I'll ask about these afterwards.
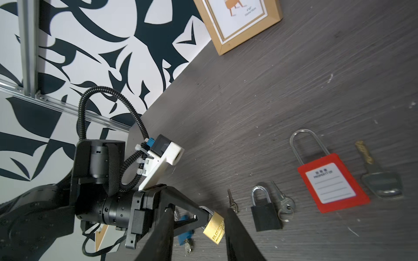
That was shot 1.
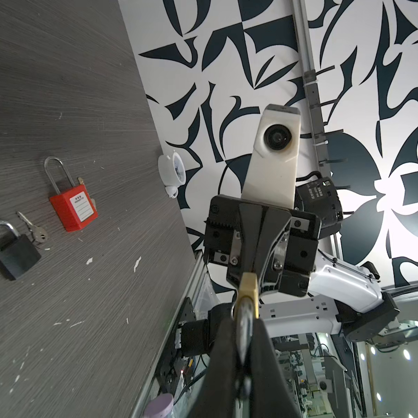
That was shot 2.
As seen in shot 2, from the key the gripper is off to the right.
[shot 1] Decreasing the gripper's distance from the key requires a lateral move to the right.
